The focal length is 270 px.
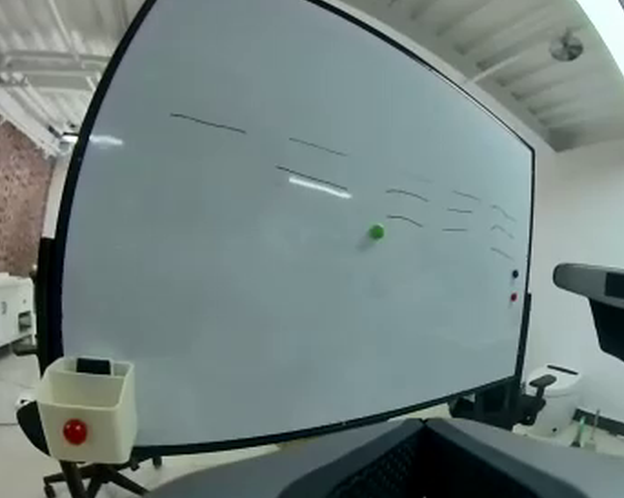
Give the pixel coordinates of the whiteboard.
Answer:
[279,262]

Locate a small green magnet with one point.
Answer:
[375,231]

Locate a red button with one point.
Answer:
(75, 433)

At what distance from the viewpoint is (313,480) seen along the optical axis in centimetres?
5.8

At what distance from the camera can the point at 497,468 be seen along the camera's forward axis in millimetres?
46

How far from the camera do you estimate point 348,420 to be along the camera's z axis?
1.684 feet

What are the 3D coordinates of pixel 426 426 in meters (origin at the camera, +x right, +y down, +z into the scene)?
(0.037, 0.064, 0.079)

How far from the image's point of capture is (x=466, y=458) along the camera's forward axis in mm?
58

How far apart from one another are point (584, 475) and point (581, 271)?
197mm

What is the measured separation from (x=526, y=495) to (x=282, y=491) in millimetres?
59

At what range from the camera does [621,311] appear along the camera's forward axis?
13.2 cm

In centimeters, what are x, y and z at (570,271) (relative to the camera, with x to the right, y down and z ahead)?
(20.8, 1.5, 15.8)

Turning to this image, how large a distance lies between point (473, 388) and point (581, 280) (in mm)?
681

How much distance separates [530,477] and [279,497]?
62mm

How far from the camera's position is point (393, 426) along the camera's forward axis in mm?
84

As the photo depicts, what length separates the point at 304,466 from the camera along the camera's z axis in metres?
0.065

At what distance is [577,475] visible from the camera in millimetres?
32
